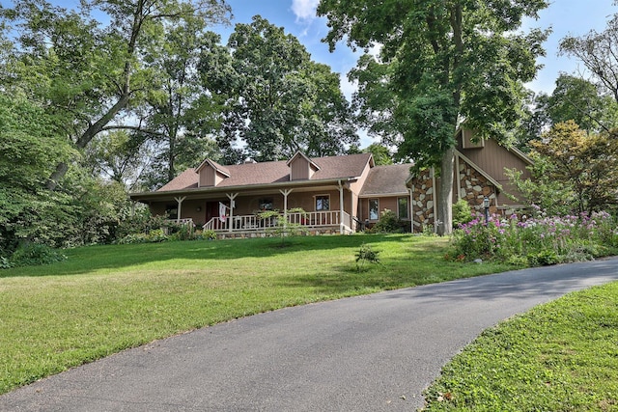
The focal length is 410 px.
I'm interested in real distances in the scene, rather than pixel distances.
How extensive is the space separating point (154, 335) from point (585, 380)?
13.8 ft

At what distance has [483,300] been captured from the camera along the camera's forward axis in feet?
19.2

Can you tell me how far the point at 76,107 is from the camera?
1827 centimetres

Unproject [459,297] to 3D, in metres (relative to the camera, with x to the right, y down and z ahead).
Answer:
(2.25, 1.38, 6.16)

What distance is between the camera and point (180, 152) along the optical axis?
32.4m

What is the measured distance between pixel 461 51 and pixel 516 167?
725 centimetres

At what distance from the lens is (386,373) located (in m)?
3.51

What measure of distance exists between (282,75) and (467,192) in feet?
63.9

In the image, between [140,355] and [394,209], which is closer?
[140,355]

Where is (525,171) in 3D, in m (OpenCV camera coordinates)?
(10.61, -1.70, 20.11)

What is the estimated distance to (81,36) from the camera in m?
19.9

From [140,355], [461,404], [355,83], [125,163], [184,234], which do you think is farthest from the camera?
[125,163]

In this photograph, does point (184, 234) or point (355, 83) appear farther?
point (355, 83)

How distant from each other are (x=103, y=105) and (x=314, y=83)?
1789cm

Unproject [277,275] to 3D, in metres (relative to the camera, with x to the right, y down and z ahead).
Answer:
(-0.68, 1.50, 8.84)

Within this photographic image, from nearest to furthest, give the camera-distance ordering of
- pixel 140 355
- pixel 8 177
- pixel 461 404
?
1. pixel 461 404
2. pixel 140 355
3. pixel 8 177

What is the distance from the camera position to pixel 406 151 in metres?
15.5

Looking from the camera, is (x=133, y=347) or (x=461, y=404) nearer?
(x=461, y=404)

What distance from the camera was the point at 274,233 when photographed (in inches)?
648

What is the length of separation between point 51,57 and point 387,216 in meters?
17.3

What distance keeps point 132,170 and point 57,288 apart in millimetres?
32901

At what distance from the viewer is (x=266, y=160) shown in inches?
1236

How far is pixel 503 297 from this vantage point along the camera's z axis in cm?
595
